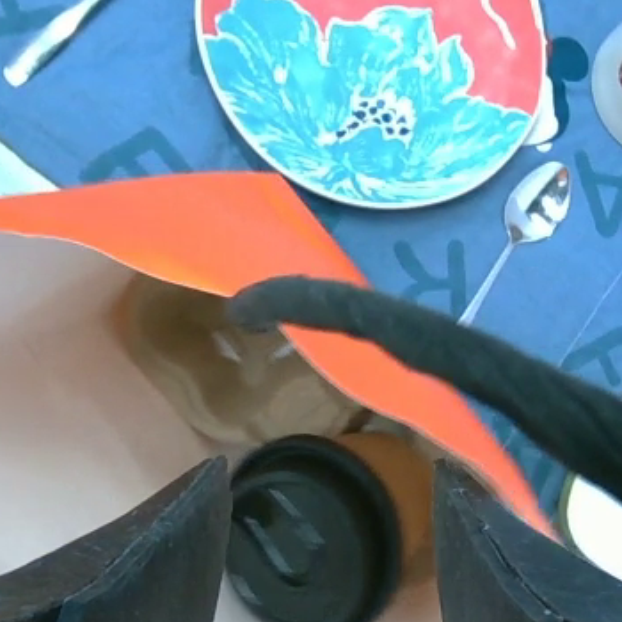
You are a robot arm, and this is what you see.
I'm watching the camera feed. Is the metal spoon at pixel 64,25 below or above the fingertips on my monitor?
Above

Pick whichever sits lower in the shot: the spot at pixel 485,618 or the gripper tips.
The spot at pixel 485,618

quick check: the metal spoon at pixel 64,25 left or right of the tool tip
Left

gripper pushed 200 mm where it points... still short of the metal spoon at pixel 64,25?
Yes

